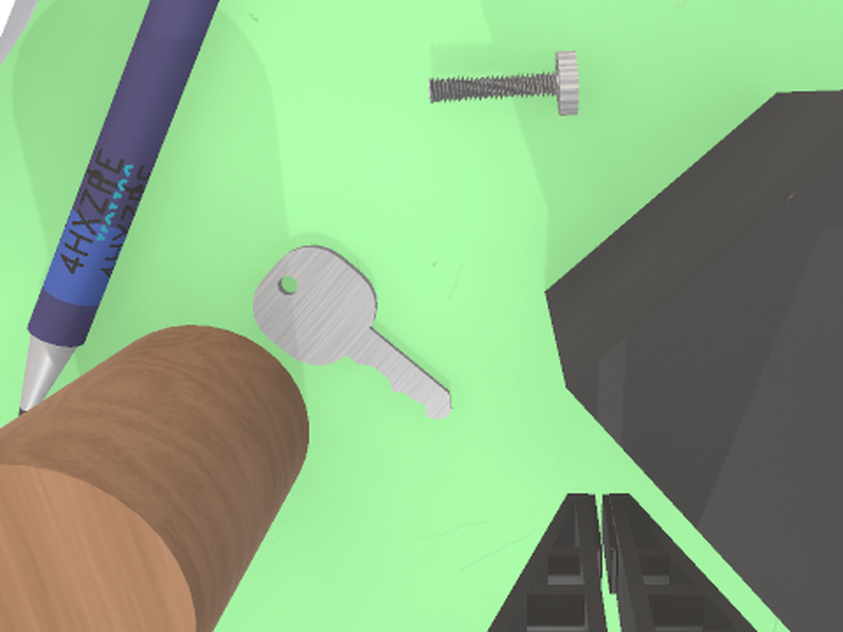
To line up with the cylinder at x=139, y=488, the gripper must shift left.
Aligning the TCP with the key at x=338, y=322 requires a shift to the left.
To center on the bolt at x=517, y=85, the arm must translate left.
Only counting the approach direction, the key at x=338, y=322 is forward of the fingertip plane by 4.1 centimetres.
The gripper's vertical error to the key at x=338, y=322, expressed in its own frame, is 2.2 centimetres up.
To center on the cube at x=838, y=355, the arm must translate right.
